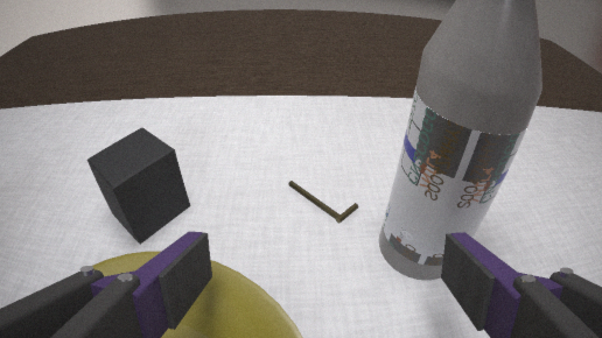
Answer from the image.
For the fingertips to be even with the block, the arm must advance 3 cm.
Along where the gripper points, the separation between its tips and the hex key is 8 cm.
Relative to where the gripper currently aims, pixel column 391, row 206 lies 3 cm to the right and 1 cm up.
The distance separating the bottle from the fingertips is 8 cm.
